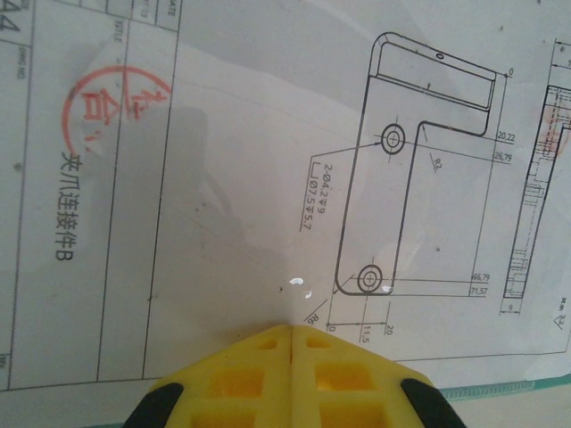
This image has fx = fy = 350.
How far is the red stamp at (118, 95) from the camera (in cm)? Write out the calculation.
Physical span ≈ 2.1 cm
Opposite edges: (63, 134), (150, 73)
Span in pixels = √((150 - 63)² + (134 - 73)²) = 106 px
Depth = focal length · physical span / span in pixels = 350 · 2.1 / 106 = 6.9 cm
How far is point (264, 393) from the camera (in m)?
0.060
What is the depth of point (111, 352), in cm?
8.1
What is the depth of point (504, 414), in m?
0.131
